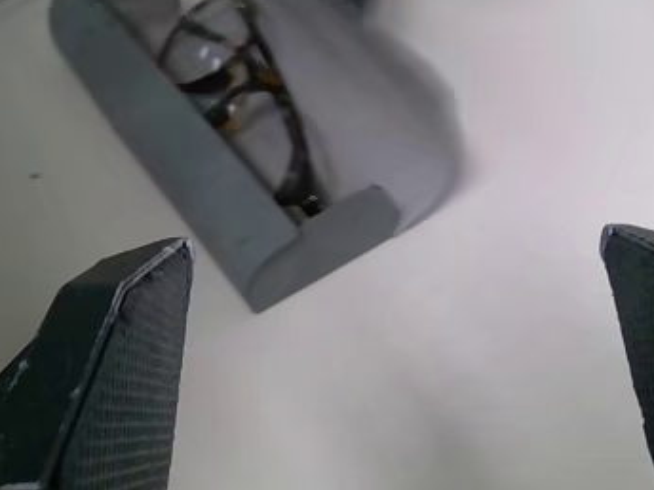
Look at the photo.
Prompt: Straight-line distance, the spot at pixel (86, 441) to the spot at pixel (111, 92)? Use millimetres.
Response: 228

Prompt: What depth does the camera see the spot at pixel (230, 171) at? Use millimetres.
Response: 234

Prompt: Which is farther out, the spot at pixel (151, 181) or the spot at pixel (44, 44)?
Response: spot at pixel (44, 44)

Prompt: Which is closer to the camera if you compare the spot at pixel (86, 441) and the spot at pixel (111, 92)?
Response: spot at pixel (86, 441)

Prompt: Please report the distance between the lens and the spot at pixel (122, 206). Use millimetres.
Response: 263

